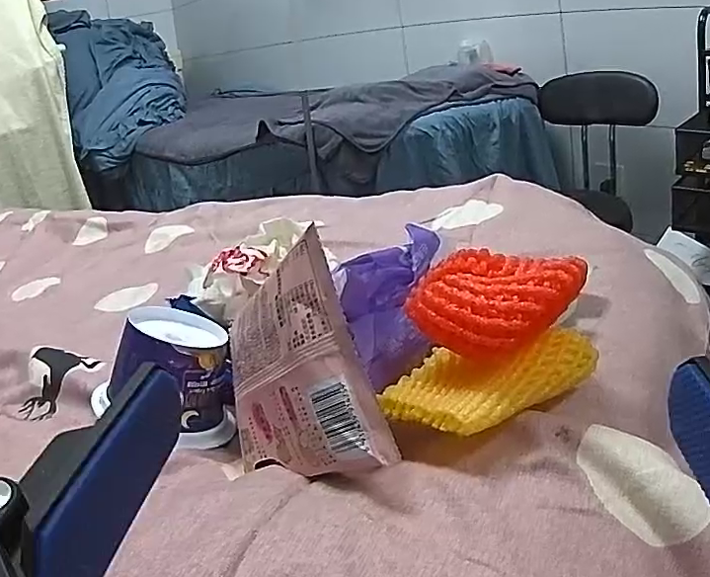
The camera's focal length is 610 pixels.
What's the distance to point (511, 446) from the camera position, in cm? 26.2 cm
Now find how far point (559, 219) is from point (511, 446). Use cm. 30.2 cm
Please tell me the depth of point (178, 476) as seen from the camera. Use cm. 30.5 cm
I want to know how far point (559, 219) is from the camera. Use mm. 512 mm
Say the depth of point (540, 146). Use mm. 1416 mm
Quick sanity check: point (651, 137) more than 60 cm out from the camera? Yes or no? Yes
